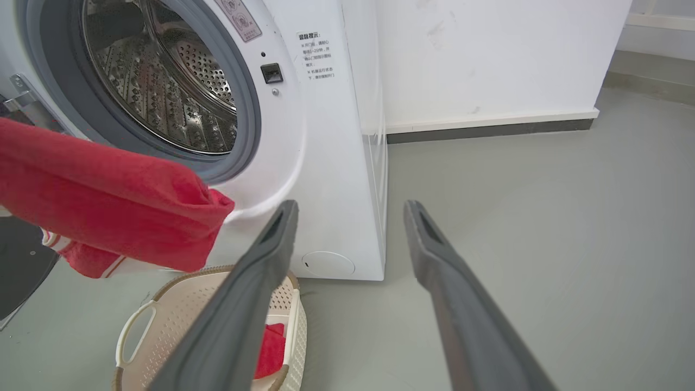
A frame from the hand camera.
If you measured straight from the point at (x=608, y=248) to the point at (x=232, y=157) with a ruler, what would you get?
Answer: Straight line: 79.8 cm.
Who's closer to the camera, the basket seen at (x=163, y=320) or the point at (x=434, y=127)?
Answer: The closer one is the basket seen at (x=163, y=320).
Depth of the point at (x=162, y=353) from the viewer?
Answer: 49.2 cm.
